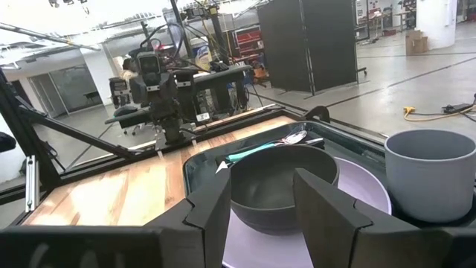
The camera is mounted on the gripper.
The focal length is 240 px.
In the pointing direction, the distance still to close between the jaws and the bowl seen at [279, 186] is 21.8 cm.
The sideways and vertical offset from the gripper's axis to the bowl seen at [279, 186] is 5.1 cm to the right and 14.5 cm down.
